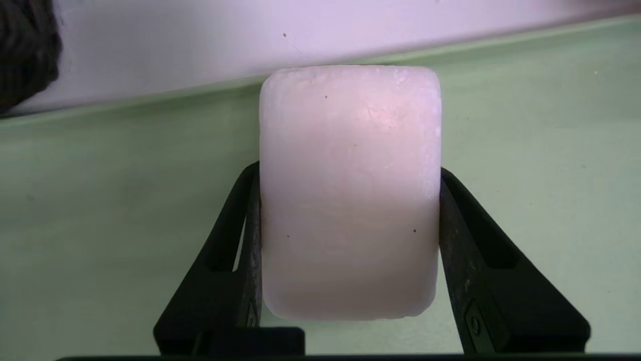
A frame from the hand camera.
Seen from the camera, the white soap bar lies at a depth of 4 inches.
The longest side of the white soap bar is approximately 4 inches.
